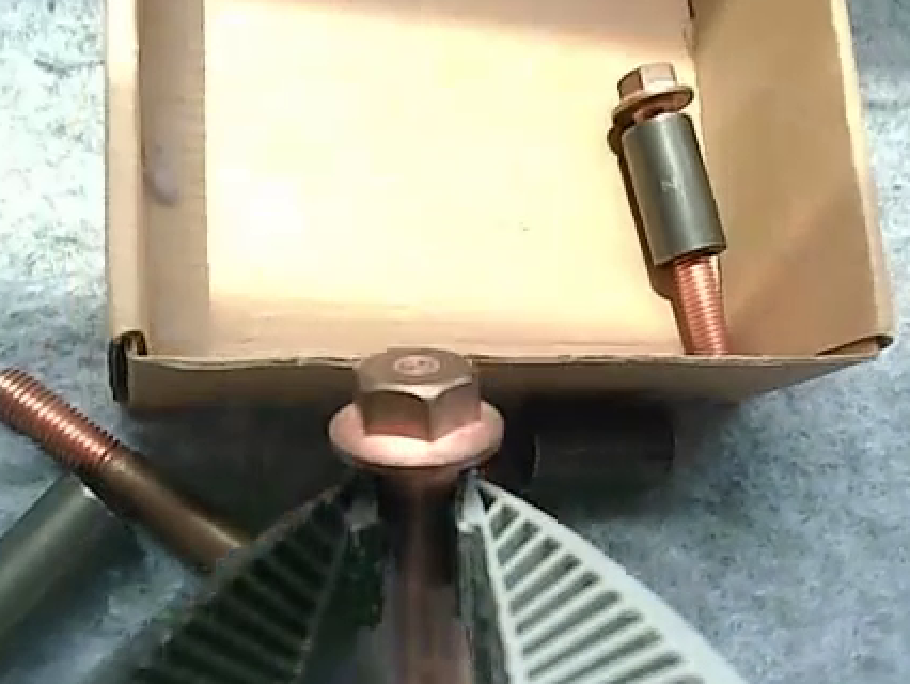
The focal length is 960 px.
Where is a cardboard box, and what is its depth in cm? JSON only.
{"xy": [377, 37], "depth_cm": 23.5}
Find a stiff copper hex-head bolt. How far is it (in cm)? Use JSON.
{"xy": [656, 144], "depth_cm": 23.3}
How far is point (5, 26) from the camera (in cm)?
21.2
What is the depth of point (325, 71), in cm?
22.9
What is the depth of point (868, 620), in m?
0.238
